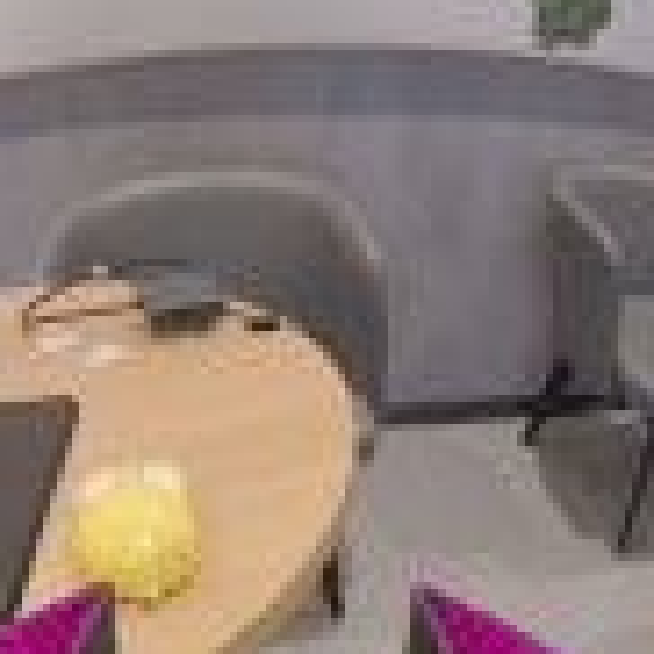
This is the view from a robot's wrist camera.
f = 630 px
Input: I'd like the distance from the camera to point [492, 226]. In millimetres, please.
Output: Approximately 1597 mm.
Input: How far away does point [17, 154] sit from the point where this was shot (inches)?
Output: The camera is 53.6 in from point [17, 154].
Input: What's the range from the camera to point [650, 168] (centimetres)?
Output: Estimated at 156.4 cm.
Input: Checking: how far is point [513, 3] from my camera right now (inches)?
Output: About 51.7 in.
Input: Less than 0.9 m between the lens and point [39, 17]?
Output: No
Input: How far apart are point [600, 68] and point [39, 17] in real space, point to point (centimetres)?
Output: Straight line: 135.9 cm.
